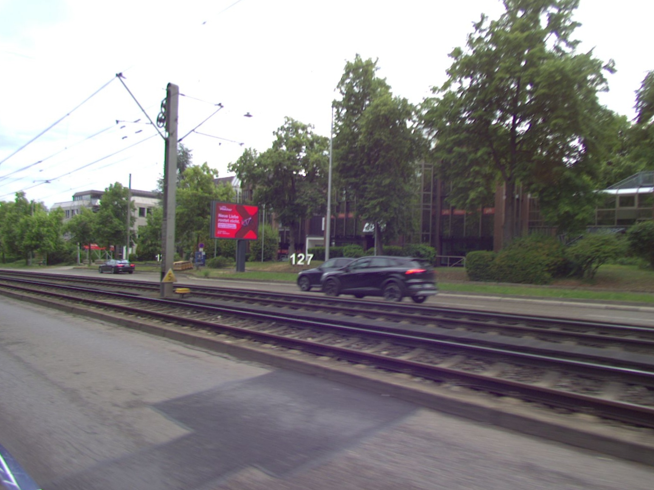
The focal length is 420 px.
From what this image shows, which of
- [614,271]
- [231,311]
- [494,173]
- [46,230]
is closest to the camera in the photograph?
[231,311]

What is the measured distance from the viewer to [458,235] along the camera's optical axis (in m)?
33.6

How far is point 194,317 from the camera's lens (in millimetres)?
11035

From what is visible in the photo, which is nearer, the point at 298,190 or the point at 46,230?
the point at 298,190

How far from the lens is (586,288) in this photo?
19243mm

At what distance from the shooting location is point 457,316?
10.2 m

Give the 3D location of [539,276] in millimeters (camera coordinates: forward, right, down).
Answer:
(20629, 10467, 1498)

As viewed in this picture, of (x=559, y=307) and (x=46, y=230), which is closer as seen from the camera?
(x=559, y=307)

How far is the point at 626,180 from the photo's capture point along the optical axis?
4017cm

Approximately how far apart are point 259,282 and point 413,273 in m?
16.9

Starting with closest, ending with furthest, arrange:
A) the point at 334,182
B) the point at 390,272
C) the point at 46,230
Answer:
the point at 390,272 < the point at 334,182 < the point at 46,230

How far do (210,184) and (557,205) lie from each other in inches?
1117

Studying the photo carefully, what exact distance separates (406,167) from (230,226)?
553 inches

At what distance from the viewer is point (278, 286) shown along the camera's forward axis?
1046 inches

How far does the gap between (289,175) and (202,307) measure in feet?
71.5

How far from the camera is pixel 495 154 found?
24.4 m

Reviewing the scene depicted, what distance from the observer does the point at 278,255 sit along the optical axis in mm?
51627

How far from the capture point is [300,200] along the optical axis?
3484cm

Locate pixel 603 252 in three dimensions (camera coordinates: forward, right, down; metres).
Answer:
(18.58, 12.27, 0.34)

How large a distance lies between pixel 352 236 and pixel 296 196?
23.4ft

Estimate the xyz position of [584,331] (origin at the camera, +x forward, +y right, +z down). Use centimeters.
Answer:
(834, 512, 167)

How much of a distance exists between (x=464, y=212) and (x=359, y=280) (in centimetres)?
1550

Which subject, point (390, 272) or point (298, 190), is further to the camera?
point (298, 190)
